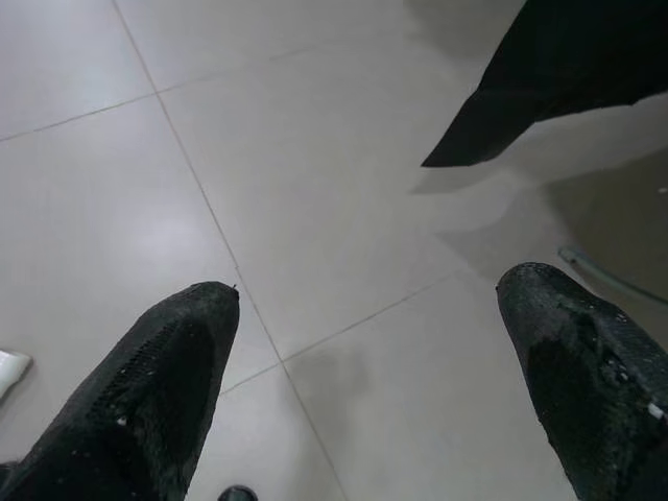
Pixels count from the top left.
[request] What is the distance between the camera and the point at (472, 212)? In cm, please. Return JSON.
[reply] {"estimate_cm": 85.1}
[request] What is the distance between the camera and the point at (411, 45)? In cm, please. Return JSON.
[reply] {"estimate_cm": 92.9}
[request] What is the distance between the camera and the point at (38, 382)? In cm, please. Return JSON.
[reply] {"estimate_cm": 62.6}
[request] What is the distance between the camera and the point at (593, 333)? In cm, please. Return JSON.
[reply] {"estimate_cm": 6.8}
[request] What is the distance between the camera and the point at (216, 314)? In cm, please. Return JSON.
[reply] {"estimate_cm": 8.8}
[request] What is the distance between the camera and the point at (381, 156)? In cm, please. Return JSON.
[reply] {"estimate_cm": 85.3}
